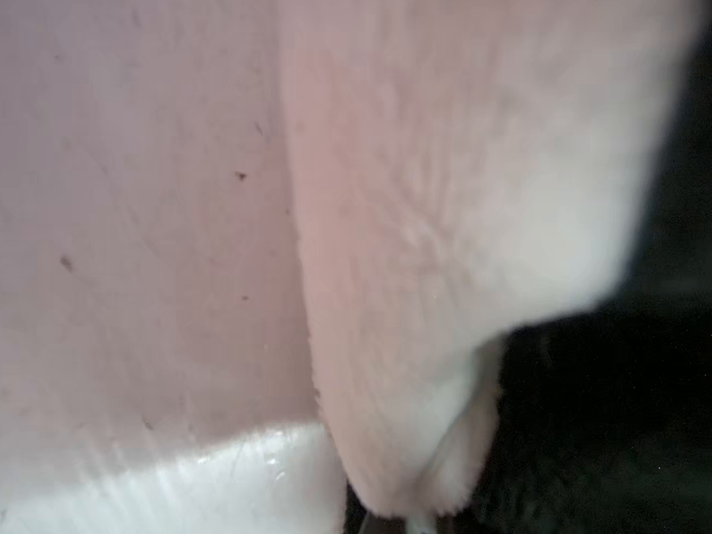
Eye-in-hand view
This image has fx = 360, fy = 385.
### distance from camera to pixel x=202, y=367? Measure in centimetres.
~8.9 centimetres

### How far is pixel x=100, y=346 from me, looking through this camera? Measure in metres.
~0.083 metres

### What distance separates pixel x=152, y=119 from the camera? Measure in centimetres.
~7.2 centimetres

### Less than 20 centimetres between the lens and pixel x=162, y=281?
yes

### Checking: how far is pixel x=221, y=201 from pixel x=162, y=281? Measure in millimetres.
~19 millimetres

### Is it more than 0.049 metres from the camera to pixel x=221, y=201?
yes

